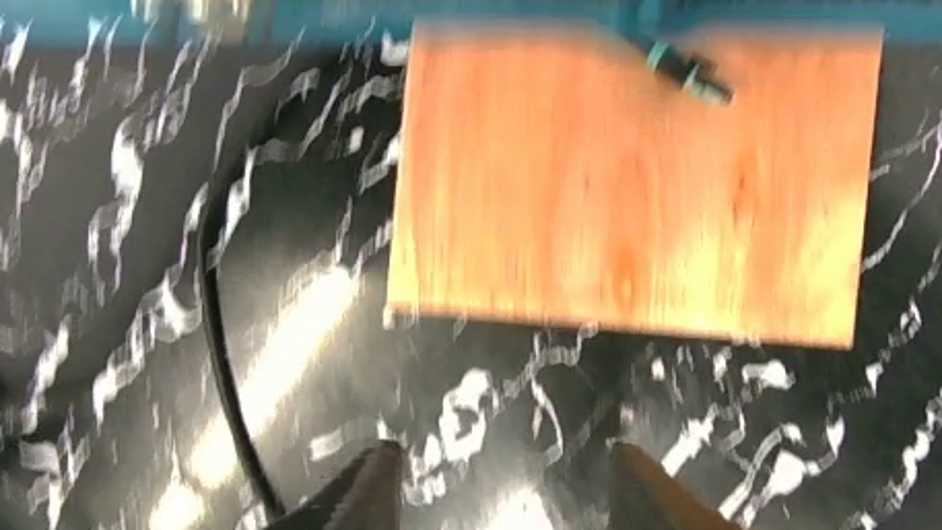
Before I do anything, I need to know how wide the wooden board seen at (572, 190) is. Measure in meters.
0.127 m.

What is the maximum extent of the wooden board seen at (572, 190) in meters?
0.219 m.

